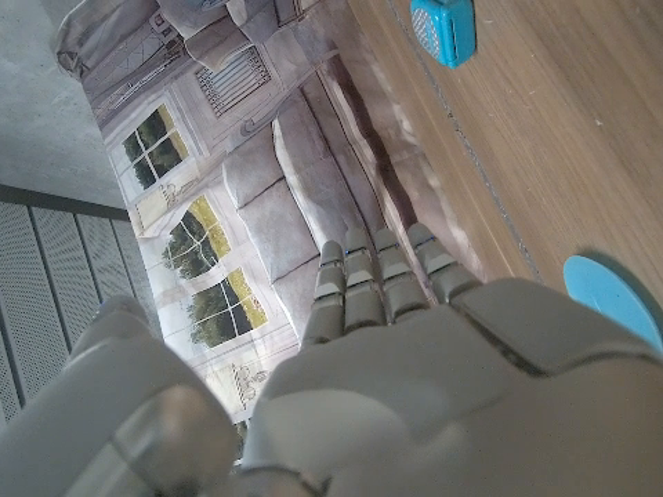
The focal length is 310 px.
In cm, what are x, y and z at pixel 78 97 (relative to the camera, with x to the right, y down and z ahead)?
(-94.1, -51.4, 114.8)

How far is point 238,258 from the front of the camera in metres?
0.771

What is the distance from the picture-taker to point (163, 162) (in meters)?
0.911

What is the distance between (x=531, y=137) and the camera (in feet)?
0.909

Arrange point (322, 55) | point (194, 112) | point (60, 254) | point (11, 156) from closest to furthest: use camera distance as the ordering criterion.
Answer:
point (322, 55)
point (194, 112)
point (11, 156)
point (60, 254)

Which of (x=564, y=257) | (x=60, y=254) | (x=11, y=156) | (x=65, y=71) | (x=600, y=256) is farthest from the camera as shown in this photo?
(x=60, y=254)

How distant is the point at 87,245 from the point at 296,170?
4.783 feet

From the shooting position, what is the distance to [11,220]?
4.269 feet

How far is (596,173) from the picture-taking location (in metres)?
0.219

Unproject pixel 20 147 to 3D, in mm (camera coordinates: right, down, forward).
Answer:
(-1228, -366, 1214)

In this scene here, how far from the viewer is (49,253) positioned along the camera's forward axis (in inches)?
54.24

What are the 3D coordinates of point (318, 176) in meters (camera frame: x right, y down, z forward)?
(-0.030, -0.152, 0.708)

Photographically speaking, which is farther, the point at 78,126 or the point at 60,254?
the point at 60,254

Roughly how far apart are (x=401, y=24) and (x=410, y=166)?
0.281m

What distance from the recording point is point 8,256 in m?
1.236

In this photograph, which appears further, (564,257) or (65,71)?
(65,71)

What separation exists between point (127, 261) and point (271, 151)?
1.461 metres

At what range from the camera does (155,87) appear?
0.930 meters

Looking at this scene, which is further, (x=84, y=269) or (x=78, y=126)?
(x=84, y=269)

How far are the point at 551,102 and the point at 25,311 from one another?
171.6 centimetres

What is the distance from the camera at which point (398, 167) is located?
2.319ft

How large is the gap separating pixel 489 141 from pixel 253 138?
58.7 centimetres

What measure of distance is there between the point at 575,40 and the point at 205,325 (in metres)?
0.870
